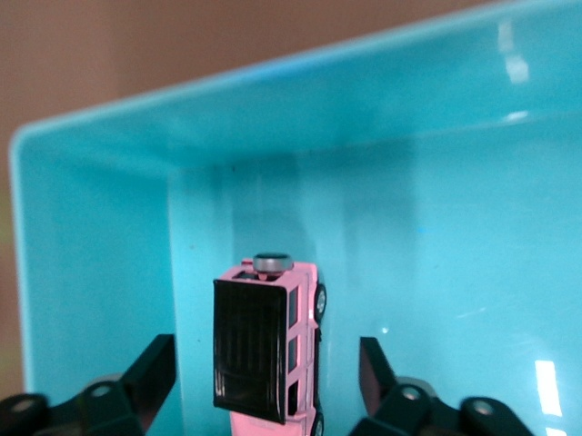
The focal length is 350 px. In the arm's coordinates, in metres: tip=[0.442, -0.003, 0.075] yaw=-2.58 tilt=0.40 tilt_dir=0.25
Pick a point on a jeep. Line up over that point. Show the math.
Jeep: pixel (269, 355)
Where the gripper would land: (276, 342)
Offset right in the picture ≈ -0.004 m
Offset up in the picture ≈ -0.007 m
Picture right, in the arm's axes = (cos(yaw), sin(yaw)) = (cos(-2.58), sin(-2.58)) = (-0.846, -0.533)
Picture up, in the arm's axes = (-sin(yaw), cos(yaw)) = (0.533, -0.846)
Move = offset right · picture right + offset up · picture up = -0.004 · (-0.846, -0.533) + (-0.007) · (0.533, -0.846) = (0.000, 0.008) m
Target = tip + move = (0.442, -0.003) + (0.000, 0.008) = (0.442, 0.005) m
Length of the move = √(0.000² + 0.008²) = 0.008 m
Already lined up (within 0.02 m)? 0.008 < 0.02, so yes
